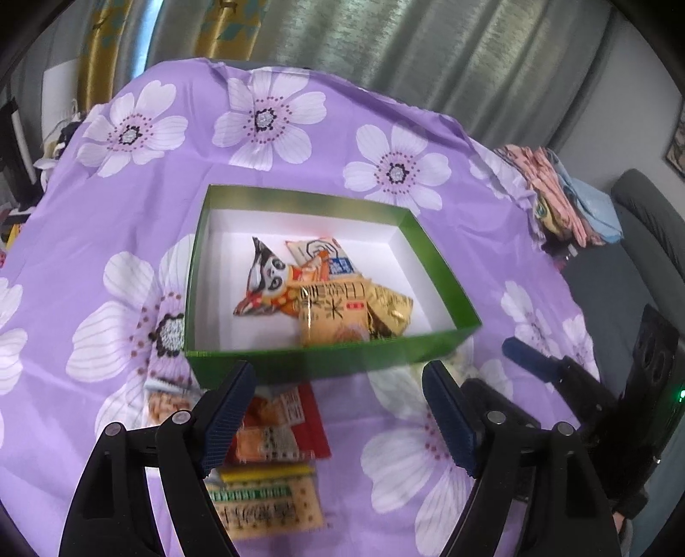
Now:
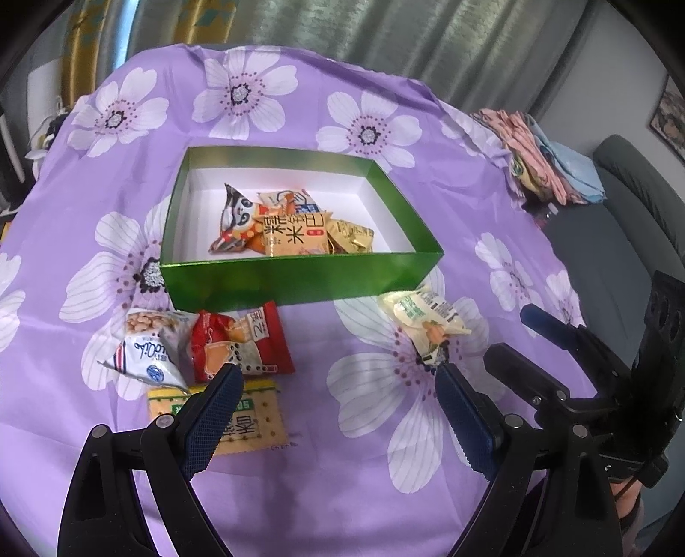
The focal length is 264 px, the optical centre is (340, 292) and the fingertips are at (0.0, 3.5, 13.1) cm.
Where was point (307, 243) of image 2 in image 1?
[346, 318]
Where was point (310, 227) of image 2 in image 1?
[350, 299]
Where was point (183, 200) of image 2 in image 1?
[204, 249]
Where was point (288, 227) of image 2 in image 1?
[327, 301]
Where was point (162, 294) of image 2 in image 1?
[182, 360]
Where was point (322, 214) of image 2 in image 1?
[361, 282]
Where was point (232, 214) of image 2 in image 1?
[261, 274]
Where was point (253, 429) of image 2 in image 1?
[291, 514]
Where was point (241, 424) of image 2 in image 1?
[279, 510]
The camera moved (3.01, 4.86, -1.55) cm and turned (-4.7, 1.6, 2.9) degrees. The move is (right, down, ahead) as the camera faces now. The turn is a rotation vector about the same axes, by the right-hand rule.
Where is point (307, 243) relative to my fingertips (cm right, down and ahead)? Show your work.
Match in image 1: (346, 318)
Lens distortion: small
Corrected for the turn = (346, 318) rotated by (4.7, -1.6, -2.9) degrees = (339, 296)
Parallax in y = 296 - 243 = 53 px
Pixels from centre = 296 - 292 = 4 px
Depth = (focal length * move down - pixels from centre * move ahead) / parallax = (264 * 4.86 - 4 * (-1.55)) / 53 = (1283.04 - (-6.2)) / 53 = 1289.24 / 53 = 24.3 cm
Right of the camera = (x - centre x) * depth / focal length = (307 - 340) * 24.3 / 264 = -3.0 cm
Down from the camera = (y - centre y) * depth / focal length = (243 - 292) * 24.3 / 264 = -4.5 cm
Offset = (right, down, depth) - fingertips = (-3.0, -4.5, 24.3) - (0.0, 3.5, 13.1) = (-3.0, -8.0, 11.2) cm
Between the fingers? no
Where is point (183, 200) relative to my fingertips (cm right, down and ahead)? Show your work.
Match in image 1: (204, 249)
Lens distortion: too large to triangulate
Depth by eye ≈ 25.2 cm
Right of the camera ≈ -18.0 cm
Down from the camera ≈ -10.6 cm
Offset = (right, down, depth) - fingertips = (-18.0, -10.6, 25.2) - (0.0, 3.5, 13.1) = (-18.0, -14.1, 12.1) cm
Between the fingers? no
